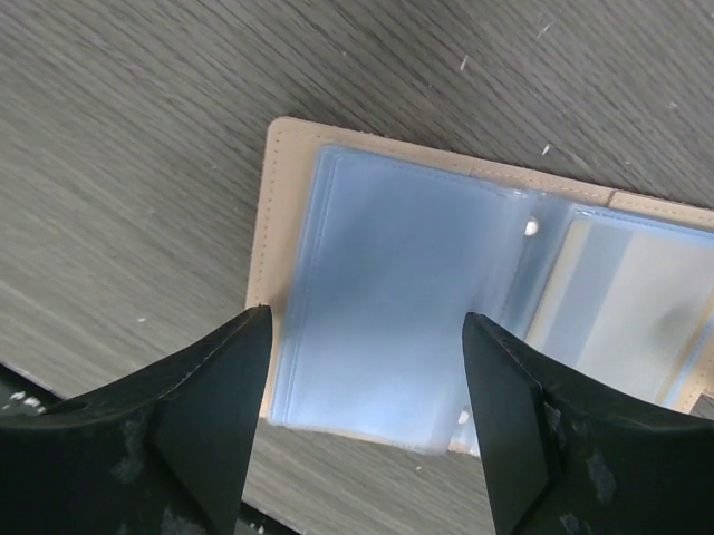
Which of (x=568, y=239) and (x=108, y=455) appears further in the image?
(x=568, y=239)

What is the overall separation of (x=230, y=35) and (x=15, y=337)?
0.418 ft

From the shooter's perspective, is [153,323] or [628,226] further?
[153,323]

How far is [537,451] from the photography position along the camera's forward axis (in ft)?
0.27

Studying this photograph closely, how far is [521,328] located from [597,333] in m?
0.03

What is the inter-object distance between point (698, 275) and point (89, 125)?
0.19m

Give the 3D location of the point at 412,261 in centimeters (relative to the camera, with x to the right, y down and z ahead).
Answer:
(1.7, -0.2, 14.8)

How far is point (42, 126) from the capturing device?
0.14m

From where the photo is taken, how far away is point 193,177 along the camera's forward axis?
5.77 inches

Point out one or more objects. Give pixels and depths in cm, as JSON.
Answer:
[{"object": "card holder", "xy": [421, 290], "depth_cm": 15.2}, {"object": "pale card", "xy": [638, 307], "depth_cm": 15.1}]

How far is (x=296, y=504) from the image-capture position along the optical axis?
19.4cm

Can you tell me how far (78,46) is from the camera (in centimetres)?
13.4

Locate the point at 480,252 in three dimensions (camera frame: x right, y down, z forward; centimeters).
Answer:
(3.8, -0.5, 14.7)

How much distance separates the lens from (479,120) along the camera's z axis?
0.14m

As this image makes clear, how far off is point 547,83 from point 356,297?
0.08 m

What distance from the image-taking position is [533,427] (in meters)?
0.08

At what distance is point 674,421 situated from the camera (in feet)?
0.21

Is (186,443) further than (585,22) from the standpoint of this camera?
No
